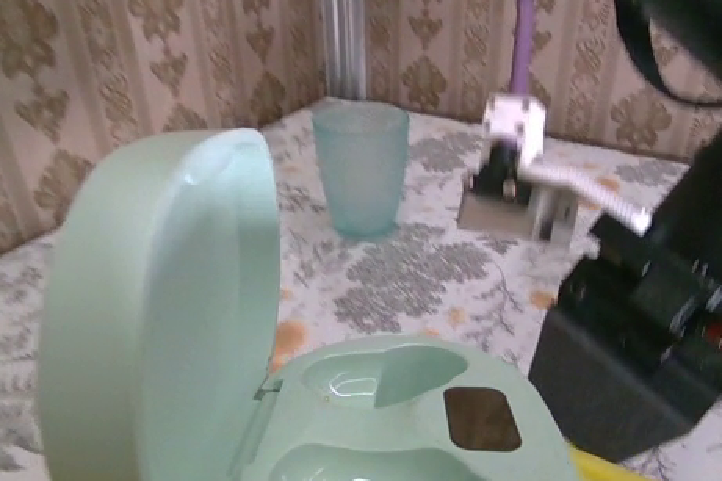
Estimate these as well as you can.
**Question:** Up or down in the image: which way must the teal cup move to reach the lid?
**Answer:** down

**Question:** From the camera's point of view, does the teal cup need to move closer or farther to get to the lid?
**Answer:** closer

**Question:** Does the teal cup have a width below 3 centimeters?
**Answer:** no

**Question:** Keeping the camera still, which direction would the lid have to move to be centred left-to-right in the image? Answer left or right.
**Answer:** right

